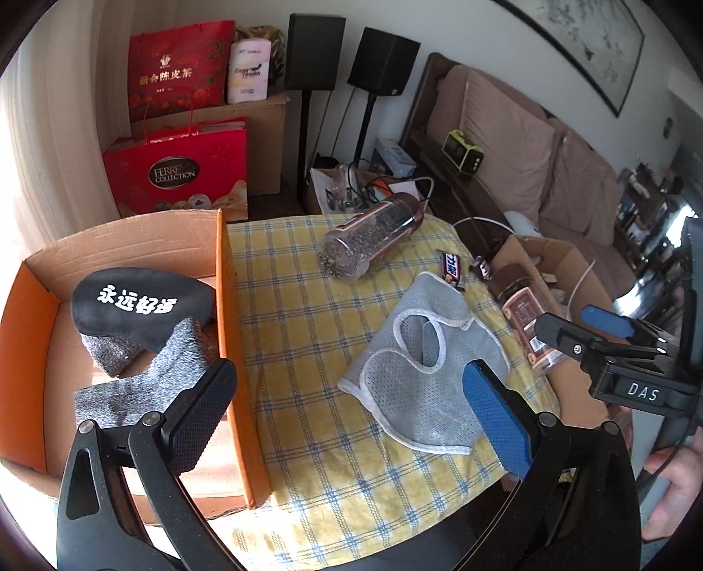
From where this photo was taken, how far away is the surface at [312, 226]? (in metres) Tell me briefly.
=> Seen from the camera, the surface at [312, 226] lies at a depth of 0.375m.
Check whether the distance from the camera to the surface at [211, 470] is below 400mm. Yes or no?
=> Yes.
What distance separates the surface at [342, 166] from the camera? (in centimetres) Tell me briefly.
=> The surface at [342, 166] appears at a camera distance of 69.9cm.
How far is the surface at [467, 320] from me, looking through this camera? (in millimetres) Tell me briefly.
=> In camera coordinates, the surface at [467, 320] has a depth of 297mm.
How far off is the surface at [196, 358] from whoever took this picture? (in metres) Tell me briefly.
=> The camera is separated from the surface at [196, 358] by 0.137m.
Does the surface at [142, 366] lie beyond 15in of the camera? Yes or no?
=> No.
